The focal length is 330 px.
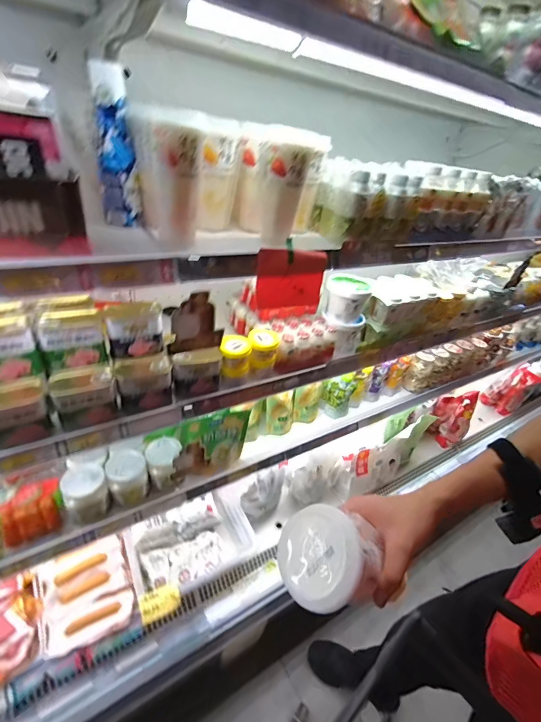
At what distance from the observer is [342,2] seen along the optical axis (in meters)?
0.428

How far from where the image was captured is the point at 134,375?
0.592 metres

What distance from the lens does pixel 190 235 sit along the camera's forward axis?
510 mm

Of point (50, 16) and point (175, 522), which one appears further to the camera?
point (175, 522)

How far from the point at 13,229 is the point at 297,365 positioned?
0.581 m

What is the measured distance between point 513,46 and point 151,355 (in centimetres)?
93.0

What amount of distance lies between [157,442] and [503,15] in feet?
3.797

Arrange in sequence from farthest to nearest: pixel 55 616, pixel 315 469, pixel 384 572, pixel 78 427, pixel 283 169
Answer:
pixel 315 469 → pixel 55 616 → pixel 78 427 → pixel 283 169 → pixel 384 572

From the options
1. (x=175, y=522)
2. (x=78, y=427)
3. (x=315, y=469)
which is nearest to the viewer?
(x=78, y=427)

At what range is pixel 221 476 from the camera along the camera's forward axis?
882mm

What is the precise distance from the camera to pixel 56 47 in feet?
1.959

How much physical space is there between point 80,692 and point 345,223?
3.773ft

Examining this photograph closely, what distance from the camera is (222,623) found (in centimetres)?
89.9

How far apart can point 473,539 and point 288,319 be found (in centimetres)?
142.1

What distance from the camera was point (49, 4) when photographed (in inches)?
20.87

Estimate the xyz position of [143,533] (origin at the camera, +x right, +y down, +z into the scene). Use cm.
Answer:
(-35.3, 47.7, 91.5)

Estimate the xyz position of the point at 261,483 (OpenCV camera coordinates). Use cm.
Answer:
(-2.8, 39.8, 107.2)

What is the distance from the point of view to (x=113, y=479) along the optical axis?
72.7cm

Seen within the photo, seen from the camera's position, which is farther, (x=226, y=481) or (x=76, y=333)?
(x=226, y=481)

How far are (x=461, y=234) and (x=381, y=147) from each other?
764mm

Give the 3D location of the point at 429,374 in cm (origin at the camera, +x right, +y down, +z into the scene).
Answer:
(61.9, 5.1, 128.4)

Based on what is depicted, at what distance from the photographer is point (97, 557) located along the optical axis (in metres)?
0.870

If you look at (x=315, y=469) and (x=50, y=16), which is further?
(x=315, y=469)
